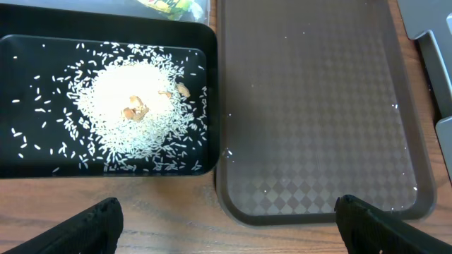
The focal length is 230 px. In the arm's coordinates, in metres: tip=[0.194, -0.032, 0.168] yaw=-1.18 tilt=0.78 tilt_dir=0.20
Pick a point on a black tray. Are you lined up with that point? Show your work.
Black tray: at (43, 32)
Spot straight below the gripper: (195, 202)
Gap right in the image ≈ -0.198 m
Gap up in the image ≈ 0.196 m
Image right, in the arm's axes = (cos(yaw), sin(yaw)) = (cos(-1.18), sin(-1.18)) = (0.381, -0.925)
Image up, in the arm's axes = (-sin(yaw), cos(yaw)) = (0.925, 0.381)
Move = gap right × image right + gap up × image up = -0.198 × (0.381, -0.925) + 0.196 × (0.925, 0.381) = (0.106, 0.258) m
Goal = tip + move = (0.194, -0.032) + (0.106, 0.258) = (0.300, 0.226) m
Length of the move = √(0.106² + 0.258²) = 0.279 m
Lined up (within 0.02 m)? 0.279 ≥ 0.02, so no
